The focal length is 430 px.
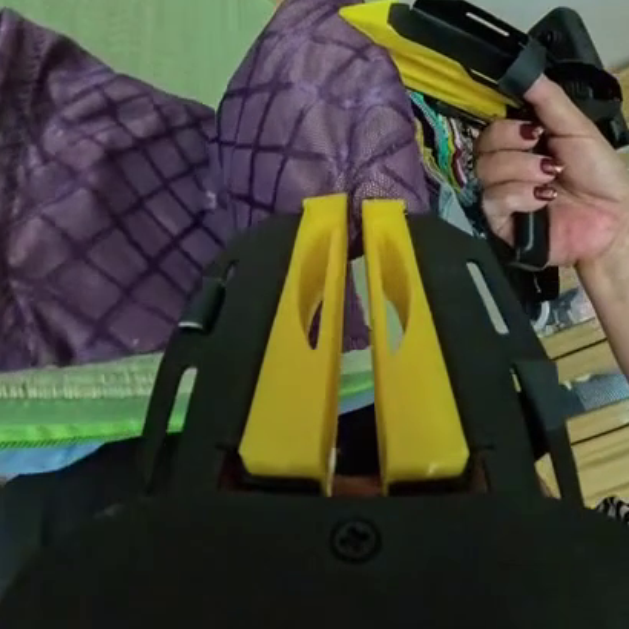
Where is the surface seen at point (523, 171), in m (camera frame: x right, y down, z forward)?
(0.113, -0.074, 0.205)

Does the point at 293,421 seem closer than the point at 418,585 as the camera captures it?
No

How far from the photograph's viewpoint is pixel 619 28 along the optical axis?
1111mm

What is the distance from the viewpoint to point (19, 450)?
18.4cm

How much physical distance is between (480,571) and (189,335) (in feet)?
0.221

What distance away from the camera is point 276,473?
0.230 ft

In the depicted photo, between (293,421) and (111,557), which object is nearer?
(111,557)

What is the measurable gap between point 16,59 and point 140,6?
218 mm

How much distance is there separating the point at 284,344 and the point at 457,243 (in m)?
0.049

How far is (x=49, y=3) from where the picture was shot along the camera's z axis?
0.782 ft

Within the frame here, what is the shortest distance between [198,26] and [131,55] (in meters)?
0.150

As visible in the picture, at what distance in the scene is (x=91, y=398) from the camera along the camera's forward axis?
0.212 meters

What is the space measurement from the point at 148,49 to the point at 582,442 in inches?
75.30

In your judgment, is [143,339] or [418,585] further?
[143,339]

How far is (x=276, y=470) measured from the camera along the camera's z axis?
0.070 m

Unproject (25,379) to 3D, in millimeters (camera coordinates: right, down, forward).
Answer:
(-139, 38, 186)

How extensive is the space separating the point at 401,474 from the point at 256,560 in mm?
27

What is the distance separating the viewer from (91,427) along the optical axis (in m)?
0.207

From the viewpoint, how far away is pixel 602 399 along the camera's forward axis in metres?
1.530

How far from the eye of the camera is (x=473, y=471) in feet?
0.221

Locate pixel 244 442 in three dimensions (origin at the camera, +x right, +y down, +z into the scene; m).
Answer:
(-0.012, 0.022, 0.072)

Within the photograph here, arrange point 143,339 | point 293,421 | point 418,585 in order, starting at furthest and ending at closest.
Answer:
1. point 143,339
2. point 293,421
3. point 418,585

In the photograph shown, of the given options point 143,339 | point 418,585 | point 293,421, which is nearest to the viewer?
point 418,585
